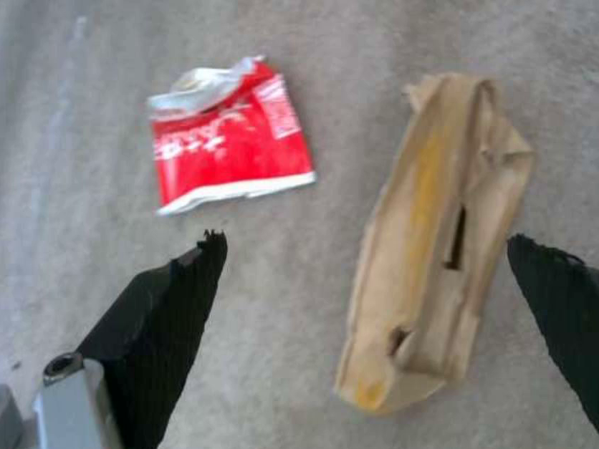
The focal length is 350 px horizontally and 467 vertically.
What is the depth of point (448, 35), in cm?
26.5
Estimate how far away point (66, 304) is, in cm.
42.0
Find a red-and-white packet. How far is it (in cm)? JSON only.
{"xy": [226, 147], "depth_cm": 32.0}
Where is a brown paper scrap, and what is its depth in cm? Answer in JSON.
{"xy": [428, 238], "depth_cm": 21.2}
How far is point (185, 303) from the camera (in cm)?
9.5
